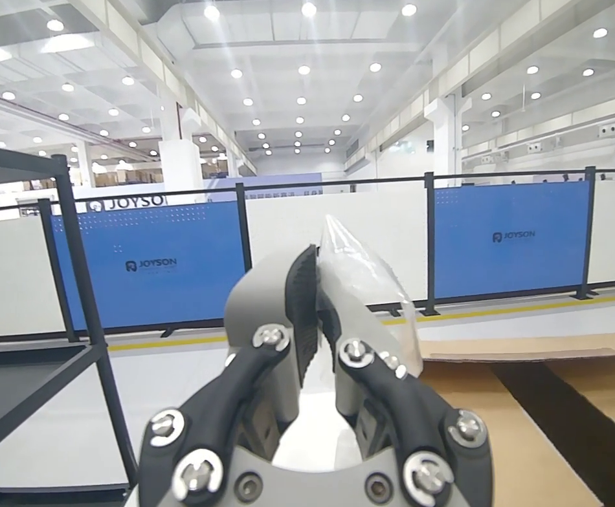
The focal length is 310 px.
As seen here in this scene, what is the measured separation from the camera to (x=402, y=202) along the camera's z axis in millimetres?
2433

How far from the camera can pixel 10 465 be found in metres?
1.17

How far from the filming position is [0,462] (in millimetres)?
1184

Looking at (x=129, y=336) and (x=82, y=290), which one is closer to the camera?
(x=82, y=290)

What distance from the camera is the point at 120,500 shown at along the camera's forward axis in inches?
24.36

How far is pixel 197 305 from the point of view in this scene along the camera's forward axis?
244.3 cm

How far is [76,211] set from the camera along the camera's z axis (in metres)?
0.56

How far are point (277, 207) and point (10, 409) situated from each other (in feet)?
6.85

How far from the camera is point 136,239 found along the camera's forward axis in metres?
2.36

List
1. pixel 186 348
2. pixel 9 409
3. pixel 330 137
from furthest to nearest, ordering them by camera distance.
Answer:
pixel 330 137
pixel 186 348
pixel 9 409

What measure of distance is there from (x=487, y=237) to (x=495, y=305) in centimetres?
59.9

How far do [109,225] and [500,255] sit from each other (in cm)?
312.0

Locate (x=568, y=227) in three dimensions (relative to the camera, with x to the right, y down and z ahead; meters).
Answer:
(2.195, -0.226, 2.496)

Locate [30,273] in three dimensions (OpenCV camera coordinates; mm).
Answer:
(-2134, 153, 2327)

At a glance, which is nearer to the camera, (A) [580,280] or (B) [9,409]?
(B) [9,409]

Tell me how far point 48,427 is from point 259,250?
1606 millimetres

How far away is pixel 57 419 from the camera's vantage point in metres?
1.48

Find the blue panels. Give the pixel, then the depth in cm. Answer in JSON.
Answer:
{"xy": [513, 266], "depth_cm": 253.4}
